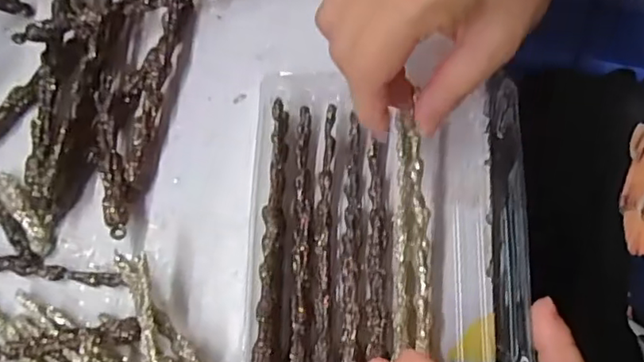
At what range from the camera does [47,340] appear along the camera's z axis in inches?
11.67

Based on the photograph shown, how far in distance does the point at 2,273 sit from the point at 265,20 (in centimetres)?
20.2

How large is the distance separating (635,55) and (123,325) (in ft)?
2.10

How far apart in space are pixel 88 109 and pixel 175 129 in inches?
1.76

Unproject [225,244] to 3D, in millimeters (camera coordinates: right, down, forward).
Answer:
(-50, 36, 322)

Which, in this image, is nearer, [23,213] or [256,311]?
[256,311]

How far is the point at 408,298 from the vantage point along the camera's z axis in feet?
0.96

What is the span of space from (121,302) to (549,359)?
0.22 metres

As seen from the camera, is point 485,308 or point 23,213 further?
point 23,213

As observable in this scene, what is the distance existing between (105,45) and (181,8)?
4.9 centimetres

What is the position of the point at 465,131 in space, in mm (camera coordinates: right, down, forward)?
(83, -27, 334)

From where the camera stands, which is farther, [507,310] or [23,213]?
[23,213]

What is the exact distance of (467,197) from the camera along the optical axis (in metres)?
0.32

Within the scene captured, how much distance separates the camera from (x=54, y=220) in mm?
333

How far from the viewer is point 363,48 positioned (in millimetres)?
268

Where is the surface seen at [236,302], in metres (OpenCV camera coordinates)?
(-0.044, 0.065, 0.309)

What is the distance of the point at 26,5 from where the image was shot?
38.5cm

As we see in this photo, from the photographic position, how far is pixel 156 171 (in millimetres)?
337

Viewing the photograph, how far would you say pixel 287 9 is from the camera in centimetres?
37.6

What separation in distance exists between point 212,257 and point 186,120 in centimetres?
8.3

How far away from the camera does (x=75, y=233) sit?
13.04 inches
